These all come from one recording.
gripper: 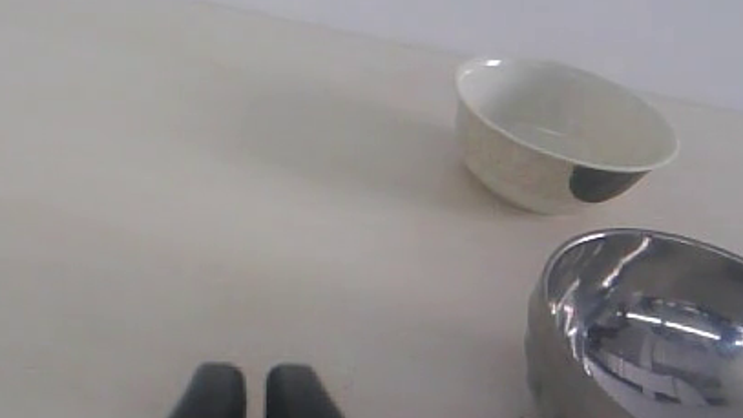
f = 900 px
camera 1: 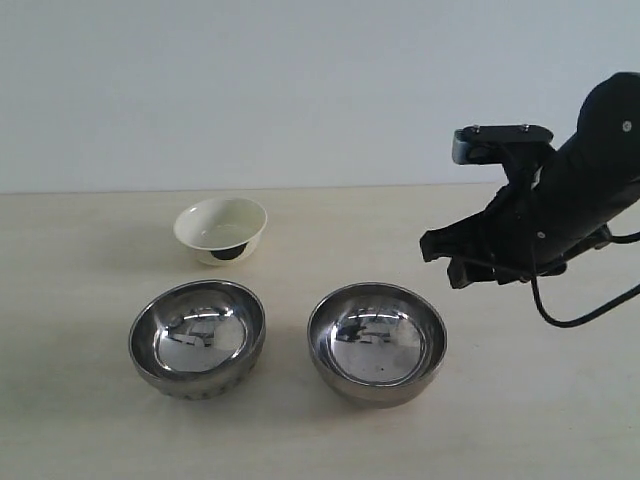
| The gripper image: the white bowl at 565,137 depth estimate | 21.3 inches |
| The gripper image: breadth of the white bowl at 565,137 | 4.6 inches |
